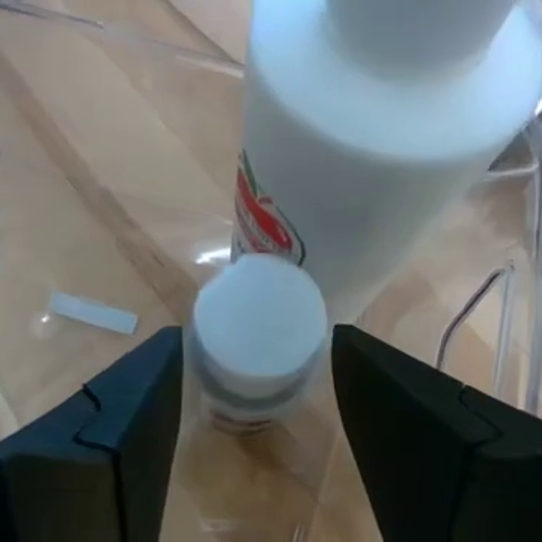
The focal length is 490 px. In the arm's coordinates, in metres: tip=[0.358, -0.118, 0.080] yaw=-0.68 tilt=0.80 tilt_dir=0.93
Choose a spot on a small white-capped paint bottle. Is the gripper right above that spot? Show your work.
Small white-capped paint bottle: at (259, 345)
Spot straight below the gripper: (268, 350)
Error right in the image: about -0.002 m
Error up in the image: about -0.002 m
Image right, in the arm's axes = (cos(yaw), sin(yaw)) = (cos(-0.68), sin(-0.68)) = (0.778, -0.629)
Image up, in the arm's axes = (-sin(yaw), cos(yaw)) = (0.629, 0.778)
Move = error right * image right + error up * image up = -0.002 * (0.778, -0.629) + (-0.002) * (0.629, 0.778) = (-0.003, 0.000) m
Target = tip + move = (0.358, -0.118) + (-0.003, 0.000) = (0.355, -0.118) m
Length of the move = sqrt((-0.003)^2 + 0.000^2) = 0.003 m
Lined up (within 0.02 m)? 0.003 < 0.02, so yes
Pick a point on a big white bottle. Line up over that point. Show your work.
Big white bottle: at (390, 136)
Spot straight below the gripper: (268, 350)
Error right in the image: about 0.017 m
Error up in the image: about 0.020 m
Image right, in the arm's axes = (cos(yaw), sin(yaw)) = (cos(-0.68), sin(-0.68)) = (0.778, -0.629)
Image up, in the arm's axes = (-sin(yaw), cos(yaw)) = (0.629, 0.778)
Move = error right * image right + error up * image up = 0.017 * (0.778, -0.629) + 0.020 * (0.629, 0.778) = (0.026, 0.005) m
Target = tip + move = (0.358, -0.118) + (0.026, 0.005) = (0.384, -0.113) m
Length of the move = sqrt(0.026^2 + 0.005^2) = 0.026 m
Already lined up (within 0.02 m)? 0.026 >= 0.02, so no
